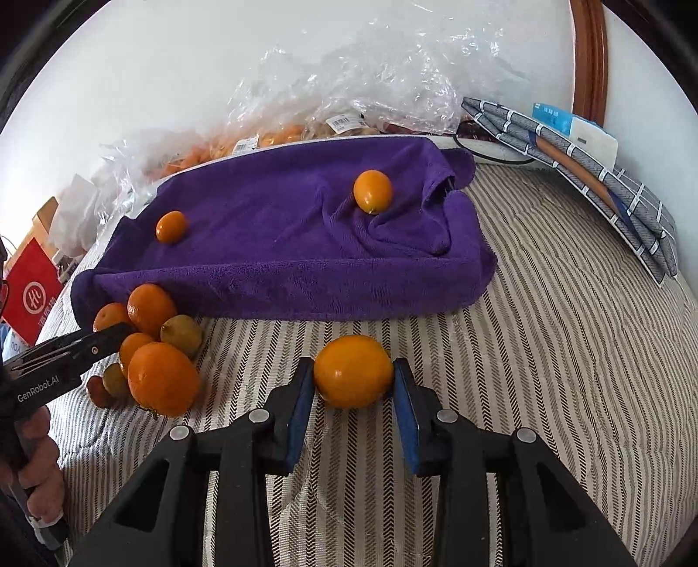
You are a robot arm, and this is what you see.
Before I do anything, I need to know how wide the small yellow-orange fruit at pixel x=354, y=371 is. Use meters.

0.032m

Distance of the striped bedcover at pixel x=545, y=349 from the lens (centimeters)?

12.1cm

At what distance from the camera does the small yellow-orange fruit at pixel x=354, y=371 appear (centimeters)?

10.2cm

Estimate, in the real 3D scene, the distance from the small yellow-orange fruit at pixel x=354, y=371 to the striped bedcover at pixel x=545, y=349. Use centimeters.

11.0cm

